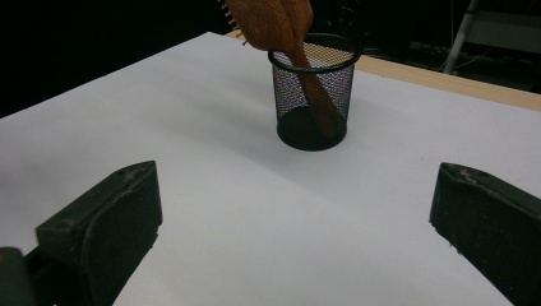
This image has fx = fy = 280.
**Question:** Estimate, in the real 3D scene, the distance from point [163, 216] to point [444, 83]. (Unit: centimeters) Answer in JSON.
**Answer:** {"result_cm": 42.6}

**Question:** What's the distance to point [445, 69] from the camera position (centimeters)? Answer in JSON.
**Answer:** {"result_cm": 145.0}

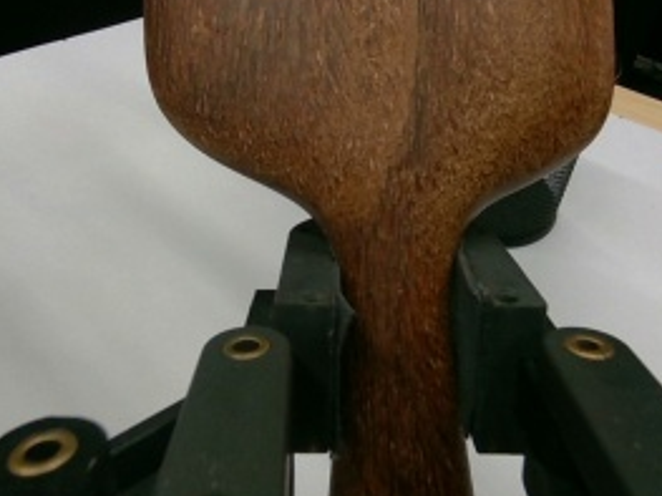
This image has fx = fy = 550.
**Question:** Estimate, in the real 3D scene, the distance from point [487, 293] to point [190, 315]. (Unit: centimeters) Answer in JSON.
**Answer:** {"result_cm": 20.7}

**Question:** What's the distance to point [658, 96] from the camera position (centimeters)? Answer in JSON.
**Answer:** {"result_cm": 175.2}

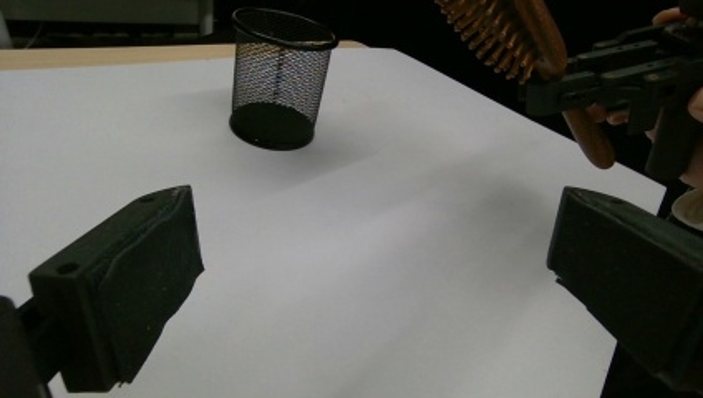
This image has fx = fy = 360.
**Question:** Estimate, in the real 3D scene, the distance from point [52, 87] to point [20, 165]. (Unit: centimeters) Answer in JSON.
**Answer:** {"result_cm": 11.8}

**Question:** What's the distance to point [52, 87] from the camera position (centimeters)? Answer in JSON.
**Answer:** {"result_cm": 31.9}

